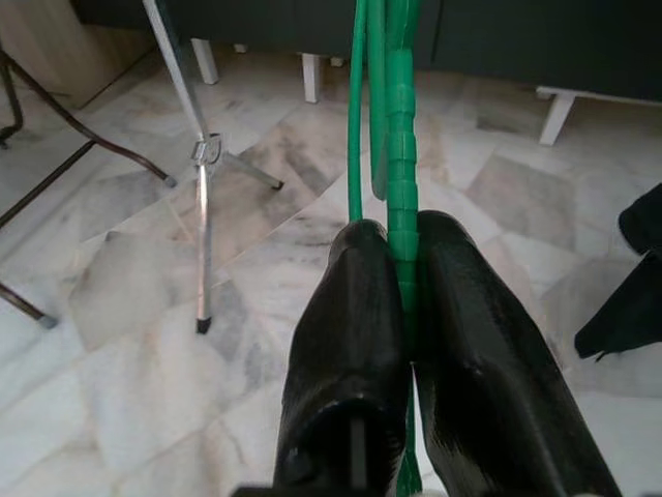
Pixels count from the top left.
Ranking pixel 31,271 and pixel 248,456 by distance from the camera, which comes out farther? pixel 31,271
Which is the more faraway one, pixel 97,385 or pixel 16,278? pixel 16,278
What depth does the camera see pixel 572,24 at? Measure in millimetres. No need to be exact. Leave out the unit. 870
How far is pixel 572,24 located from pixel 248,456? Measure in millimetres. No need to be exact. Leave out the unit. 1061
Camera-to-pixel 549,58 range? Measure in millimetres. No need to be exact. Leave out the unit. 942
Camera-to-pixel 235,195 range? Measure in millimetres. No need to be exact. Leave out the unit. 1124
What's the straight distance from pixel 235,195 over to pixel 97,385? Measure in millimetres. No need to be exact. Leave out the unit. 546
